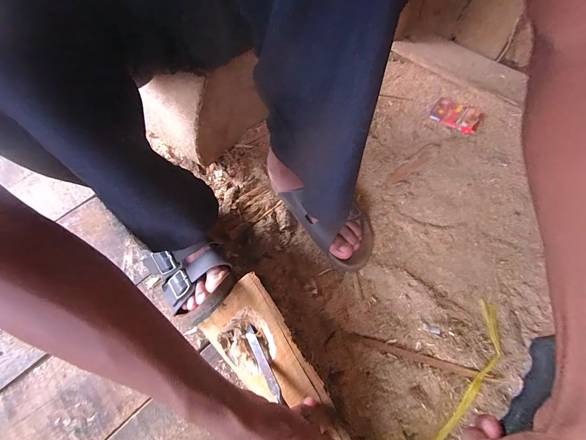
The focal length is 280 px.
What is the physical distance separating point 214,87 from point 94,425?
20.13 inches

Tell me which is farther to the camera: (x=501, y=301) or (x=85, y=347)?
(x=501, y=301)

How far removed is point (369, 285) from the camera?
1.491 feet

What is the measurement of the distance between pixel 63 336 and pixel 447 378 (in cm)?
42.5

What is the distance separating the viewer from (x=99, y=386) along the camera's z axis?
1.248 ft

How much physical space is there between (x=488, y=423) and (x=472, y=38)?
0.768m

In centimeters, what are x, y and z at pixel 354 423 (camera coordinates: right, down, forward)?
(7.5, 24.8, 34.1)

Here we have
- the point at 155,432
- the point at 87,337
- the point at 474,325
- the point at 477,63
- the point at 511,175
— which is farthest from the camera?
the point at 477,63

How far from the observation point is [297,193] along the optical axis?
1.520 feet

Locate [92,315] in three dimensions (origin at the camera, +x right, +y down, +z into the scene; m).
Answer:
(-0.142, 0.067, 0.197)

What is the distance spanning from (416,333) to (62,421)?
48.6cm

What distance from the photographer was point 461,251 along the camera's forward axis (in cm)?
47.4

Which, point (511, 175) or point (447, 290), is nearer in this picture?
point (447, 290)

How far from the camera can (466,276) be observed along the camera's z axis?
1.470ft

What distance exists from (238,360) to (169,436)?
0.123 m

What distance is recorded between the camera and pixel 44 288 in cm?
18.4

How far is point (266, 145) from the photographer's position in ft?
2.024

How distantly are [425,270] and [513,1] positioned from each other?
57.9 centimetres

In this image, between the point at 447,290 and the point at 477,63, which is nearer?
the point at 447,290

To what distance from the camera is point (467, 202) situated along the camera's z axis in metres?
0.521

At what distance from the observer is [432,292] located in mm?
430

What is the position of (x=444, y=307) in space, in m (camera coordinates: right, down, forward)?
(0.225, 0.129, 0.416)

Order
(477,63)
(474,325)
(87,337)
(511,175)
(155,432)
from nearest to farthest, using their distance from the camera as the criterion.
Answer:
(87,337) → (155,432) → (474,325) → (511,175) → (477,63)
